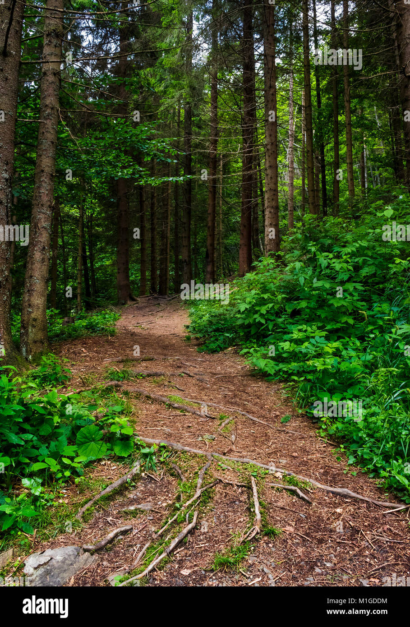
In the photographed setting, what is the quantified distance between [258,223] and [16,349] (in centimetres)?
1669

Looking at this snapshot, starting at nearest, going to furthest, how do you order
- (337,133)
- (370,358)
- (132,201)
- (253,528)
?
(253,528), (370,358), (337,133), (132,201)

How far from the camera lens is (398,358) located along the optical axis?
406cm

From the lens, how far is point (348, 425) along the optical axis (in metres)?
3.53

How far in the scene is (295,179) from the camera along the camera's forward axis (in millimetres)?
29531

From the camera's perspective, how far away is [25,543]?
220 cm

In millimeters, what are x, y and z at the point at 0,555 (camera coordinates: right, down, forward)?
(-1320, 1560, 2119)

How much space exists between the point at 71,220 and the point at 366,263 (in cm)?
1820

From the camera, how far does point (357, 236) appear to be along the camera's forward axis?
6379mm

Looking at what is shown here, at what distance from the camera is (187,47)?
1076 cm

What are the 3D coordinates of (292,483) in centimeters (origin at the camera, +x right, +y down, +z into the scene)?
(80, 155, 298)

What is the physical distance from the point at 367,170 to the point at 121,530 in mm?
39962

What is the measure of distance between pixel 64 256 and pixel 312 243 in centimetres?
1745

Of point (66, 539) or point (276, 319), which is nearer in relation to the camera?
point (66, 539)

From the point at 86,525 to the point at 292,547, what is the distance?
152 cm

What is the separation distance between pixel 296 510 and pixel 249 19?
14.2m

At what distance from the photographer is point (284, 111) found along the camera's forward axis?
22.2m

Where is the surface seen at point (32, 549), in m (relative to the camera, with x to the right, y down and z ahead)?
(-1.16, 1.58, 2.20)

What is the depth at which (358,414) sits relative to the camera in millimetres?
3514

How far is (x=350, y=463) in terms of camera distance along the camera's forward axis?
325 cm
